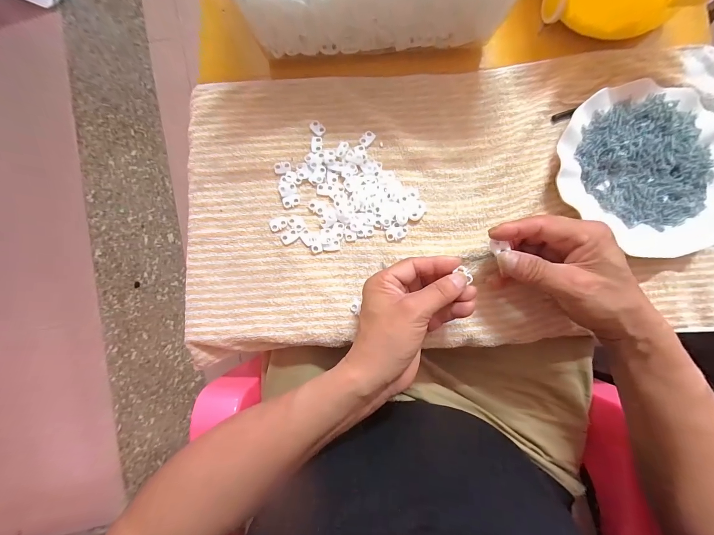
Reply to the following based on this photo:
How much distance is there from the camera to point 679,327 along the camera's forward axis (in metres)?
0.31

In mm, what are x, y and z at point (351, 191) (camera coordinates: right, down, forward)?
(-6, -82, 328)

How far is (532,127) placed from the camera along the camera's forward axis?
33.4cm

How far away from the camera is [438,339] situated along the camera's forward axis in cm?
31.6

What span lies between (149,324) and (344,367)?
2.639ft

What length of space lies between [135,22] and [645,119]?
1.30m

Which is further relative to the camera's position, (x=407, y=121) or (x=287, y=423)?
(x=407, y=121)

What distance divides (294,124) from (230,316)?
22.4cm

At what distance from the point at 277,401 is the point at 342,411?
60mm

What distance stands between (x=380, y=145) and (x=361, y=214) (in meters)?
0.08

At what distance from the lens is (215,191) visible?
335 mm

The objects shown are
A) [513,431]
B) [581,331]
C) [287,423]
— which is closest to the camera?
[287,423]

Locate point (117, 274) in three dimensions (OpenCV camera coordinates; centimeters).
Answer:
(-66.2, 1.9, 83.7)

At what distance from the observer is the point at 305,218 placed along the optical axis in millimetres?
330

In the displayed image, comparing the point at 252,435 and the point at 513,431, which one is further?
the point at 513,431

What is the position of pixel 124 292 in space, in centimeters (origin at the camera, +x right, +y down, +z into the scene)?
(-63.0, 6.9, 82.0)

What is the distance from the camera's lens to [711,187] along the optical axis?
31.2 centimetres

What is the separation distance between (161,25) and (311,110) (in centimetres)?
98.8

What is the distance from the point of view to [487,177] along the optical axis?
13.04 inches

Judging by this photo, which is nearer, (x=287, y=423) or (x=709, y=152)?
(x=287, y=423)

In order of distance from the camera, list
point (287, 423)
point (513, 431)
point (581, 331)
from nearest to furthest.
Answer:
point (287, 423) < point (581, 331) < point (513, 431)

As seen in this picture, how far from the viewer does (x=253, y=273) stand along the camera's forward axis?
325 millimetres

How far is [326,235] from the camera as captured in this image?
32.5 centimetres
